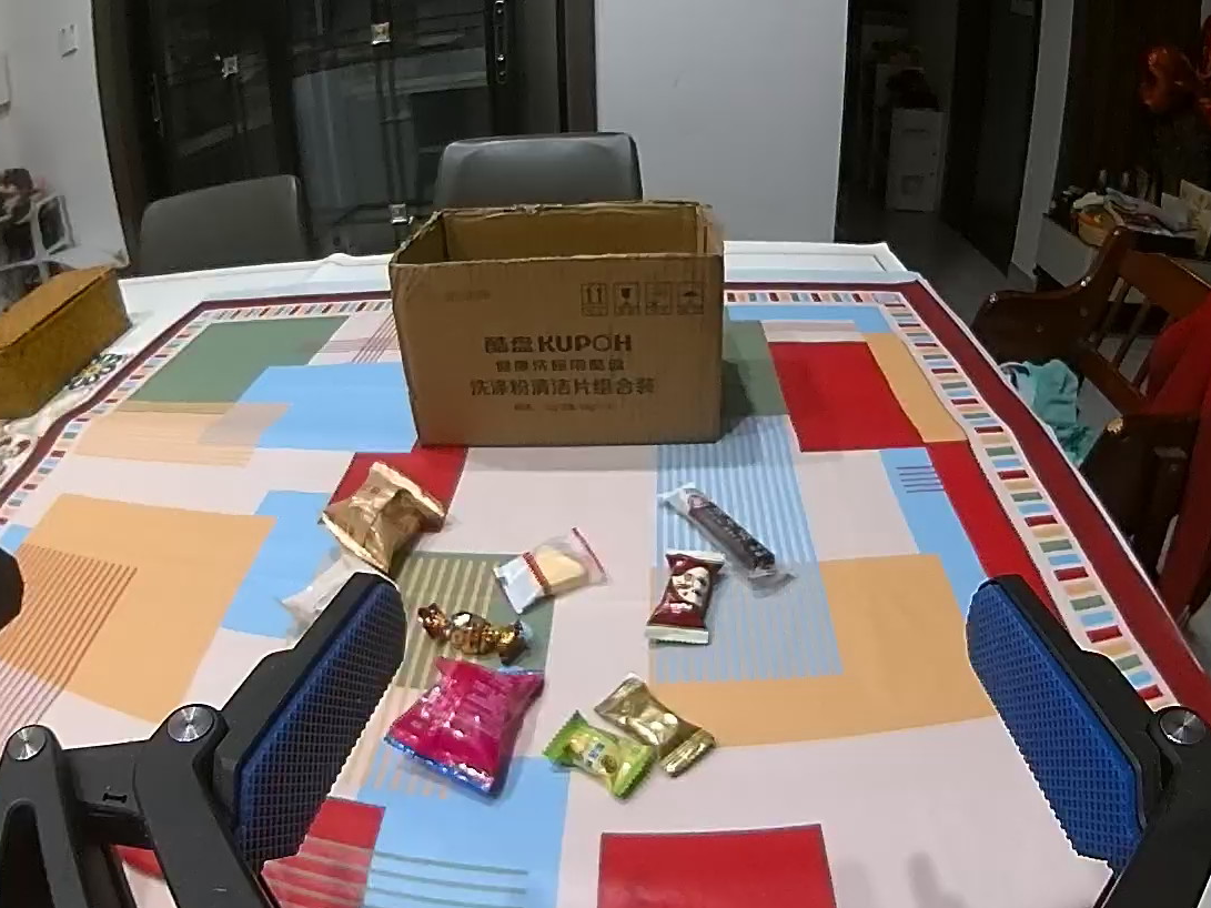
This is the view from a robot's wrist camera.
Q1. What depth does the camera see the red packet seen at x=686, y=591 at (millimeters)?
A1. Its depth is about 366 mm.

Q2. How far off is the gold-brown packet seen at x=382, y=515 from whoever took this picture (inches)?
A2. Roughly 15.4 in from the viewpoint.

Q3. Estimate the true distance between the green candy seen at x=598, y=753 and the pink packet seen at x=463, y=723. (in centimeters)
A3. Straight line: 6.4 cm.

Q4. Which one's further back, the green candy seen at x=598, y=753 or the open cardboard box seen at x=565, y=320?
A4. The open cardboard box is the more distant one.

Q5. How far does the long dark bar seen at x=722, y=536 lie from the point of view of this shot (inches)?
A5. 16.1 in from the camera.

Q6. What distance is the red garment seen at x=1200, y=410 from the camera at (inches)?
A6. About 23.8 in from the camera.

